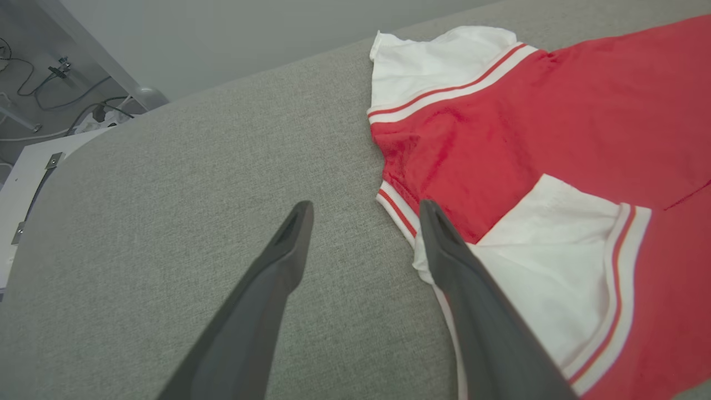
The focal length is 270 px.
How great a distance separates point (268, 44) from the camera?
0.479 metres

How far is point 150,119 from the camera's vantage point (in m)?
0.286

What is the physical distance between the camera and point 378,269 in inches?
6.72

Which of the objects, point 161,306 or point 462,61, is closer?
point 161,306

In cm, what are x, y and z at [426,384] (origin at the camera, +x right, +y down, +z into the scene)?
(3.8, 10.4, 14.2)

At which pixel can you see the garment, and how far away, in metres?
[584, 110], 0.209 metres

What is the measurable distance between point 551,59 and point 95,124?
1141 millimetres

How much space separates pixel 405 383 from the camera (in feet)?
0.470

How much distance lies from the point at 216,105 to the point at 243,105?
1.27 inches

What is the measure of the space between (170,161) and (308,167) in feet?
0.431

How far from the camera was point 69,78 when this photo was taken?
1.014 m

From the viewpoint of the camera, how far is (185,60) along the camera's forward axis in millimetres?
469

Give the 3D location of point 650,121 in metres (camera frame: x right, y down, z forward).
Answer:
(0.228, -0.052, 0.199)

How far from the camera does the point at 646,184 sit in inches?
6.93

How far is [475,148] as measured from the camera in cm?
19.7

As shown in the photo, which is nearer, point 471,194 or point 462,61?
point 471,194

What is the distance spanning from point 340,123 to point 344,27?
0.344 m

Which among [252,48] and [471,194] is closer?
[471,194]
